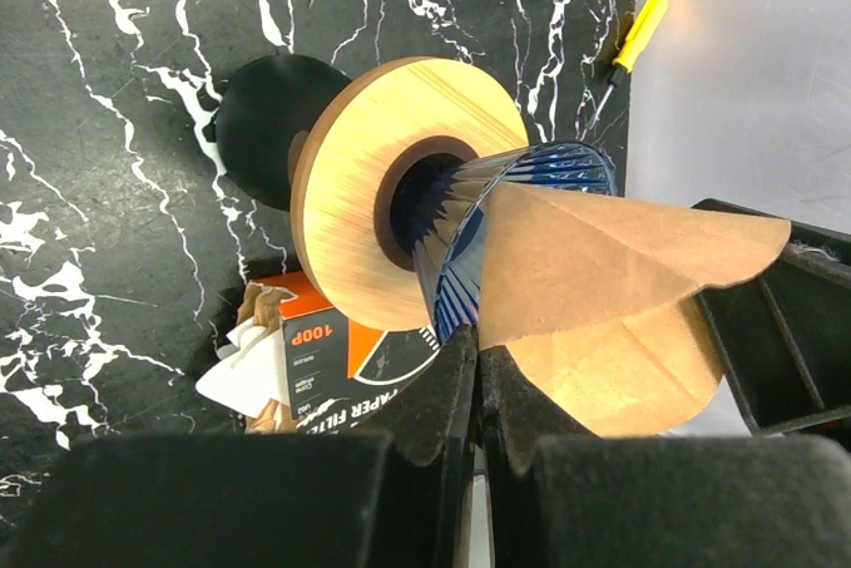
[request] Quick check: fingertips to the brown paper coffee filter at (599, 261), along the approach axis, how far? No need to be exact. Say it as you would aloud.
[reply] One centimetre.
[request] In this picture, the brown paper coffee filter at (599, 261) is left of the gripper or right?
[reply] Right.
